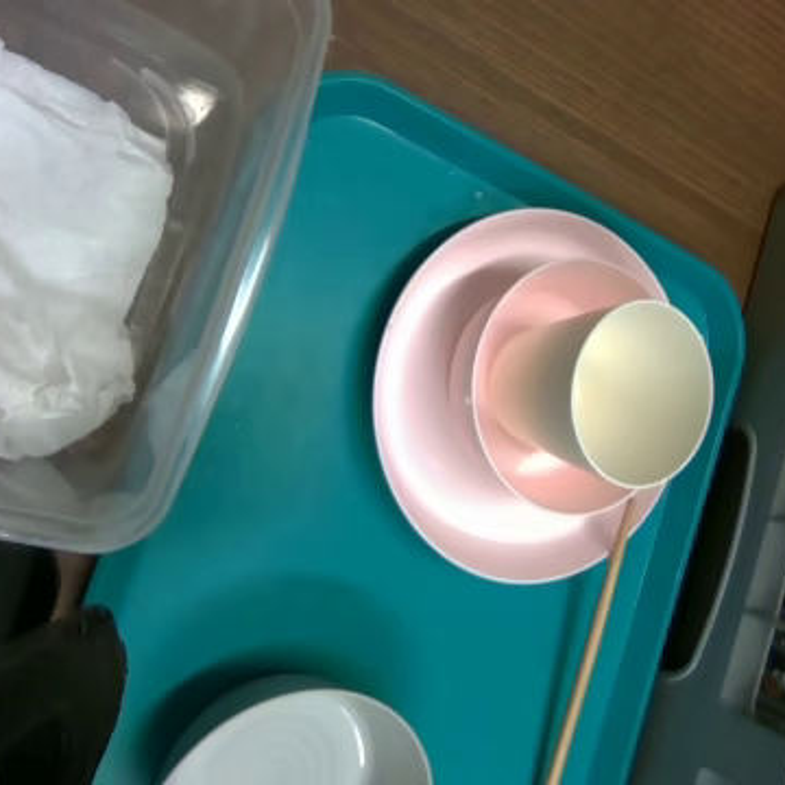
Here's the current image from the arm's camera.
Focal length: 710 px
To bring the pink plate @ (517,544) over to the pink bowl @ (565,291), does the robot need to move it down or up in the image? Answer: up
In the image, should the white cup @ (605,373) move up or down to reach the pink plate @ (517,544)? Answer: down
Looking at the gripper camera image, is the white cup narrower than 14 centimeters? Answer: Yes
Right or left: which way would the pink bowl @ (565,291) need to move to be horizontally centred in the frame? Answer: left
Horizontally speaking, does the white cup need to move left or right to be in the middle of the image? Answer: left
